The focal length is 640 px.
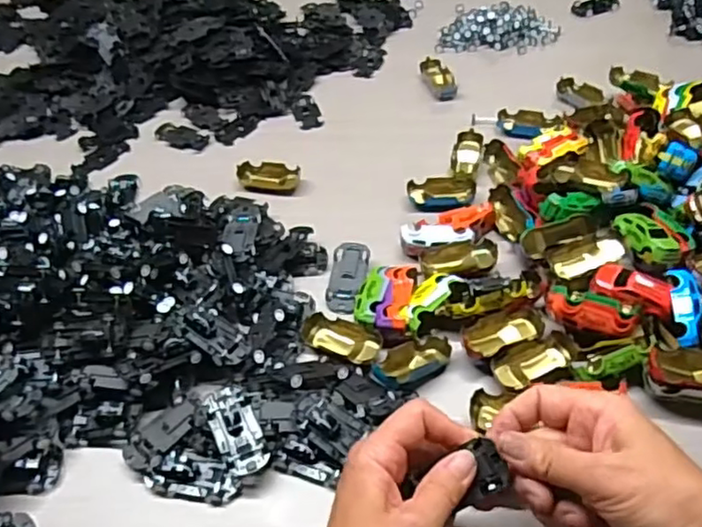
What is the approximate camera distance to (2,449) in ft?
1.423

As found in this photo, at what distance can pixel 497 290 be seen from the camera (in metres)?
0.485

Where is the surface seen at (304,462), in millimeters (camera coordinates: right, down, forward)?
(-31, 135, 433)

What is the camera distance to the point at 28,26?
0.904 metres

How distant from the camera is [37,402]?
45.6cm

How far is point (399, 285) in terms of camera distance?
0.507 metres

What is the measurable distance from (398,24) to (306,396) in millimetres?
577

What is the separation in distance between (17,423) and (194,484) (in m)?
0.134

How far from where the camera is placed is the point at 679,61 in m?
0.760

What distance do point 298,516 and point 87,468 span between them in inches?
6.06

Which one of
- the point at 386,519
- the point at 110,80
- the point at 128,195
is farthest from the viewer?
the point at 110,80

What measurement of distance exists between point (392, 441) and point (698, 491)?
0.148 m

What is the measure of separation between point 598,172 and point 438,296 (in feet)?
0.661

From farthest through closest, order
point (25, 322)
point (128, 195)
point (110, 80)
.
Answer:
point (110, 80) → point (128, 195) → point (25, 322)

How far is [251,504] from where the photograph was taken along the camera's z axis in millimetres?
427

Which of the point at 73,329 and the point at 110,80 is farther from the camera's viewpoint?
the point at 110,80

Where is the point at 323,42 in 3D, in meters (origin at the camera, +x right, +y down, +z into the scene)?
(-0.035, -0.276, 0.802)

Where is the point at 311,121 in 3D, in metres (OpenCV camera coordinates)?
(-0.044, -0.159, 0.718)

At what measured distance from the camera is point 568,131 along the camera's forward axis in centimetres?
63.1

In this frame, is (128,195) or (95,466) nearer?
(95,466)

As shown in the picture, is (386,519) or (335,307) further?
(335,307)

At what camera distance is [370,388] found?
462 mm

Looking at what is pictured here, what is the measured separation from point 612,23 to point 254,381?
0.668 meters
